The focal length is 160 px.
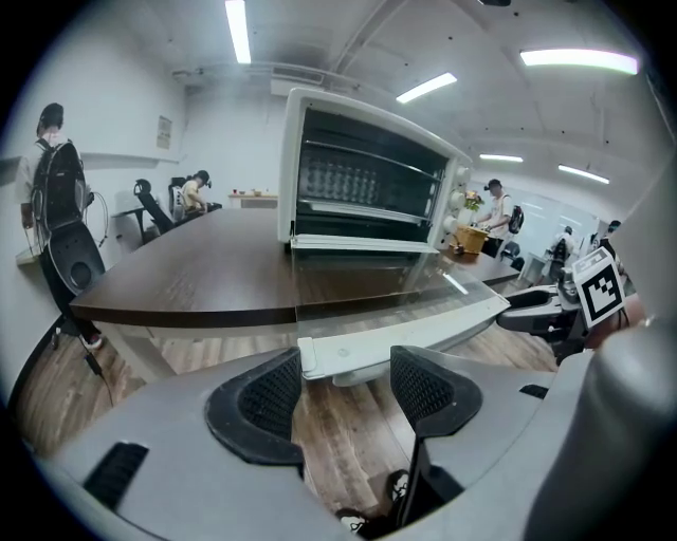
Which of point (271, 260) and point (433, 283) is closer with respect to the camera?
point (433, 283)

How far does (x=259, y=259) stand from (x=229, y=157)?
148.92 inches

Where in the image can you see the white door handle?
[361, 375]

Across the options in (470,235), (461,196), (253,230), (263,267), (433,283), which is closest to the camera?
(433,283)

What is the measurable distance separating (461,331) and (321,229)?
25.9cm

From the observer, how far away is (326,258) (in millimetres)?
264

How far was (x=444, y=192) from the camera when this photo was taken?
0.310 metres

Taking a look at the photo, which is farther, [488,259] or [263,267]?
[488,259]

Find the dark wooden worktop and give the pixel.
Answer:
(190, 275)

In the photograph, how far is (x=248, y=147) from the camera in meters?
2.461

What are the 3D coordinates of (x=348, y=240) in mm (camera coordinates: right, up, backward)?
(10, 55, -299)

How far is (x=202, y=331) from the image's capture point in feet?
0.435

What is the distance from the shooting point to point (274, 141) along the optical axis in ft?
8.469

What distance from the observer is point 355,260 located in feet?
0.892

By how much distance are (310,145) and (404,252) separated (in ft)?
0.867

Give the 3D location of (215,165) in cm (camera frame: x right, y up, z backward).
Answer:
(-257.3, 210.3, -237.2)

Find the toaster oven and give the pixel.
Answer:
[365, 173]

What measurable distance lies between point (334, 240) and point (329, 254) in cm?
3.1

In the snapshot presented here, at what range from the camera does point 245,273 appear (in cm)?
19.9

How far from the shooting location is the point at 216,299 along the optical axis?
14.3 cm
